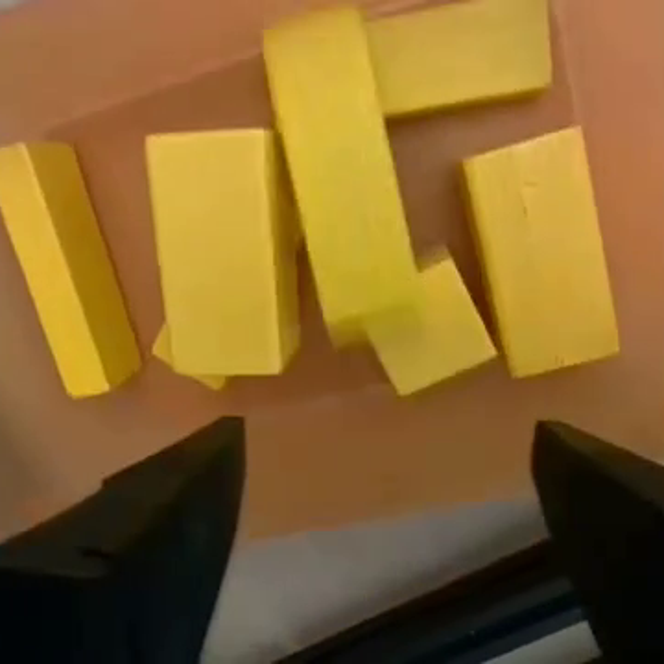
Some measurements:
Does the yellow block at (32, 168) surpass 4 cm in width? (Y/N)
N
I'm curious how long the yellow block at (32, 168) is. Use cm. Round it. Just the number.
7
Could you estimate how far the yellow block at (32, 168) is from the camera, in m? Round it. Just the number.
0.17
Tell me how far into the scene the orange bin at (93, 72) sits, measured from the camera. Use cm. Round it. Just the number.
19
